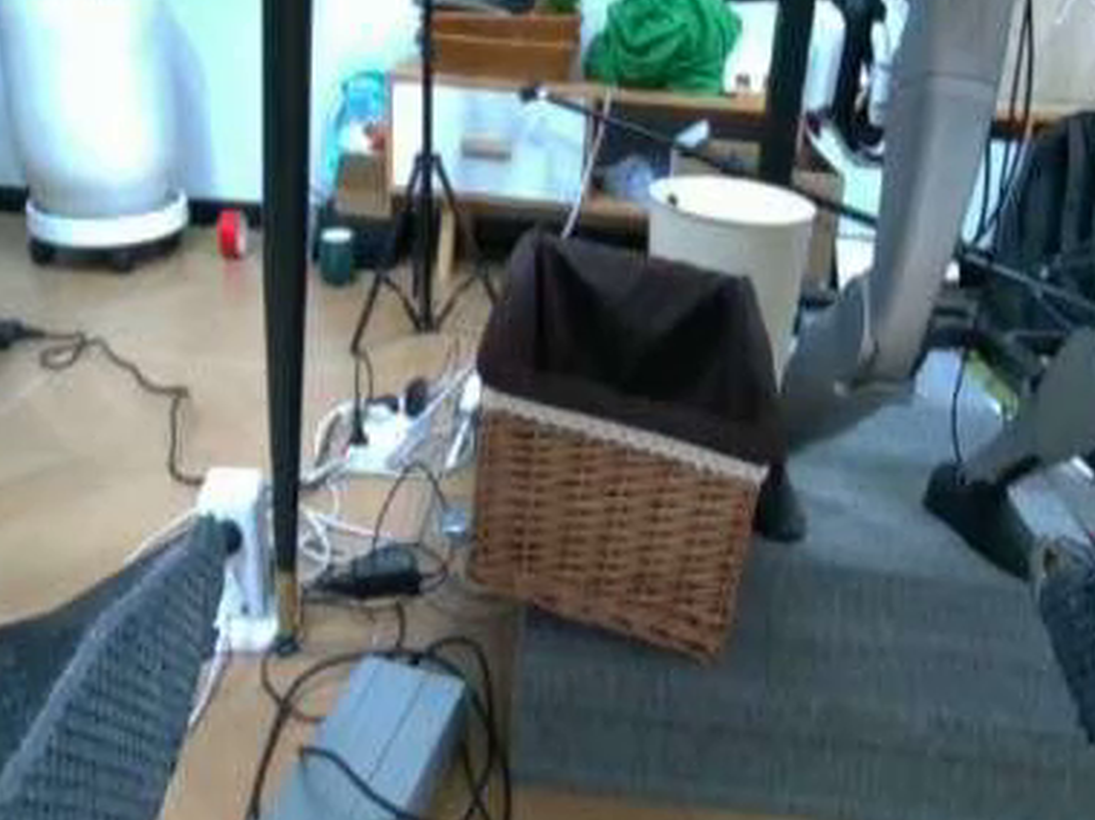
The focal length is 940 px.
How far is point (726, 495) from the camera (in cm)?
96.0
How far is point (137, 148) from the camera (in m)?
2.230
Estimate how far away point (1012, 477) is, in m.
1.193
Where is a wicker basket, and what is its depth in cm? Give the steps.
Position in the image: (613, 529)
Endpoints: (477, 489), (741, 565)
Apparent size = √((741 - 477)² + (565 - 489)²) = 275 px
Actual size ≈ 28.4 cm
Distance from the camera = focal length · actual size / apparent size = 940 · 28.4 / 275 = 97.1 cm
